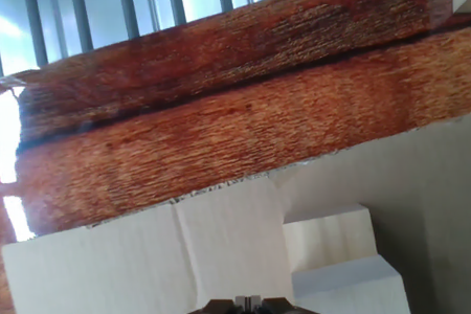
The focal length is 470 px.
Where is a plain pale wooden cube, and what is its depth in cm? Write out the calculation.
Pixel: (329, 234)
Edges: (287, 245), (371, 229)
Size in pixels = sqrt((371 - 287)^2 + (245 - 229)^2) = 86 px
Real size: about 5.6 cm
Distance from the camera = focal length * real size / size in pixels = 470 * 5.6 / 86 = 30.6 cm
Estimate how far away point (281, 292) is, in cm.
37.5
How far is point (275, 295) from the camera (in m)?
0.375
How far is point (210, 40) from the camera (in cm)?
38.5
